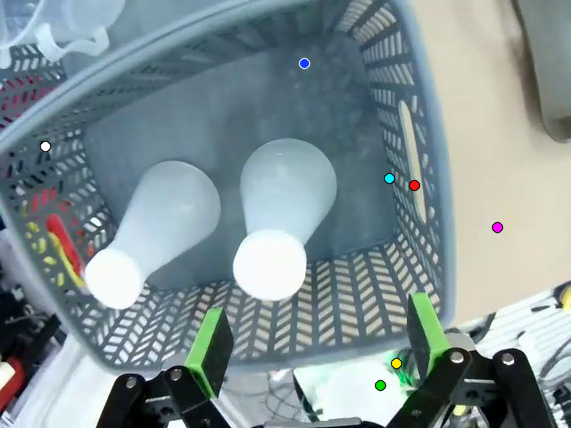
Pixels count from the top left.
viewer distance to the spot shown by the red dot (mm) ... 217
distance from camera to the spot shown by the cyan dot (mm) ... 286
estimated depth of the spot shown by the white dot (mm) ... 223
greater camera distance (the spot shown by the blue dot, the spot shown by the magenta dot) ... spot shown by the magenta dot
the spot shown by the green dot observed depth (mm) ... 528
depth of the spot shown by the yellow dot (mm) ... 539
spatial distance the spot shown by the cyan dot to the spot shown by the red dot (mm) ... 70
